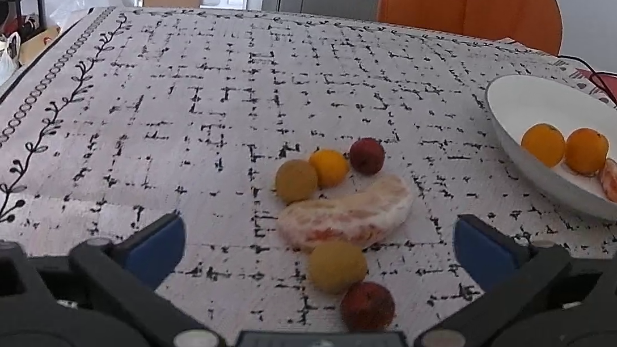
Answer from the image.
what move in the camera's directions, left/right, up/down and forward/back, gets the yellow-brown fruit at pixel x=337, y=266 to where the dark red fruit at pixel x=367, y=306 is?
Right 13 millimeters, down 14 millimeters and back 16 millimeters
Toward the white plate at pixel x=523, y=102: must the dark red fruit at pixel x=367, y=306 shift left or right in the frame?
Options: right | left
right
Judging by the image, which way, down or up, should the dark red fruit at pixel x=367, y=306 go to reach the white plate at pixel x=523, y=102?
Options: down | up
up
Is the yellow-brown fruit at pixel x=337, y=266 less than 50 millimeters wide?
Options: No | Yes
Yes
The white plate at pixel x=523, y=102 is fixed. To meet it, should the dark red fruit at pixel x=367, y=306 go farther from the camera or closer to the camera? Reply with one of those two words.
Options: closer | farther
farther
